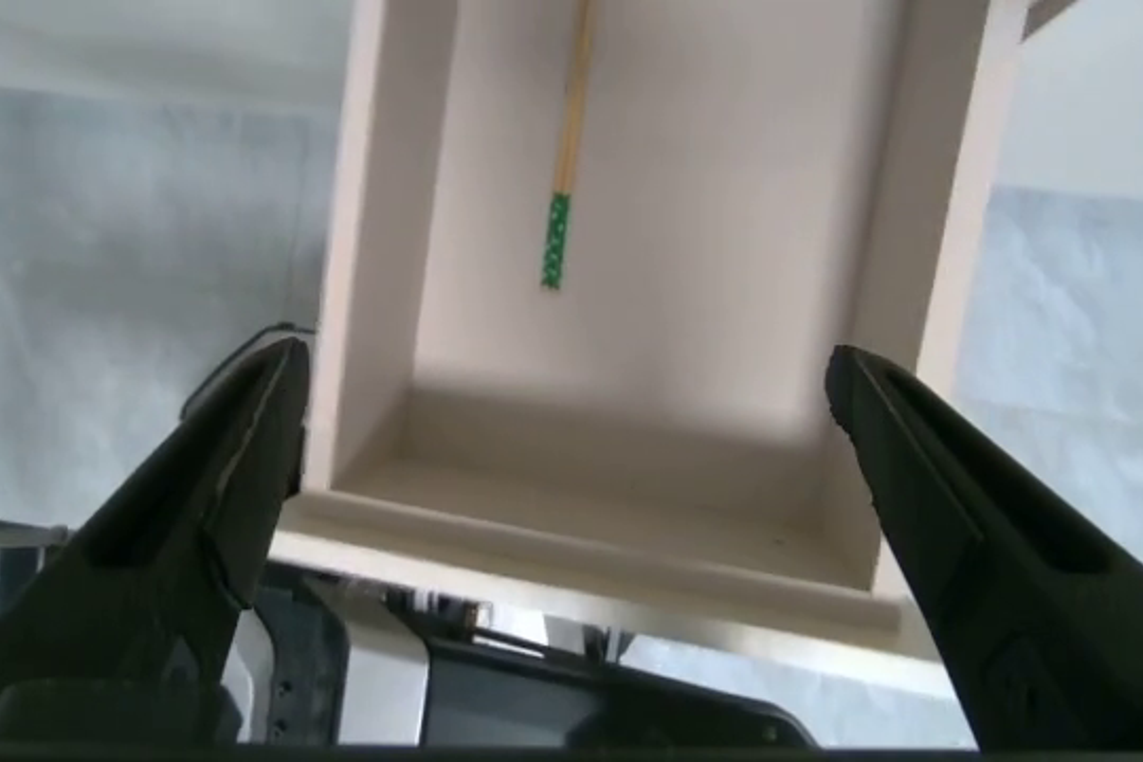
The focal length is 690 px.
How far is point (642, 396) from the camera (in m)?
0.516
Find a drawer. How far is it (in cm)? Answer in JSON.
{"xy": [583, 458], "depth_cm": 53.0}
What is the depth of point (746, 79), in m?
0.475
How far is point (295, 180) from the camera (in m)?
0.896
